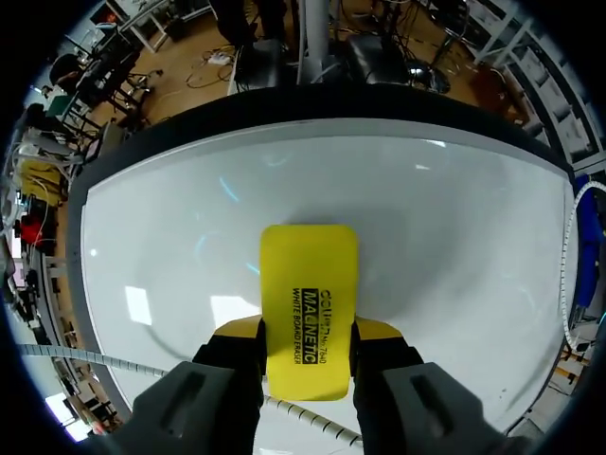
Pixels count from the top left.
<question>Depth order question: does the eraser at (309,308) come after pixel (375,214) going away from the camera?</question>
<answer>no</answer>
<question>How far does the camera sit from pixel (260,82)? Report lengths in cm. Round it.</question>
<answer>It's roughly 60 cm from the lens.</answer>
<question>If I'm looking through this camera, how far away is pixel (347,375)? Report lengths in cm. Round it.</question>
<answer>It's 9 cm away.</answer>
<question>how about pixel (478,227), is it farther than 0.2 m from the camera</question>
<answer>no</answer>
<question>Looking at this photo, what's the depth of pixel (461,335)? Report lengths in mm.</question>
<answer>111 mm or so.</answer>
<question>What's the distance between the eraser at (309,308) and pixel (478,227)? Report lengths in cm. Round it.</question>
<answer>It's about 14 cm.</answer>
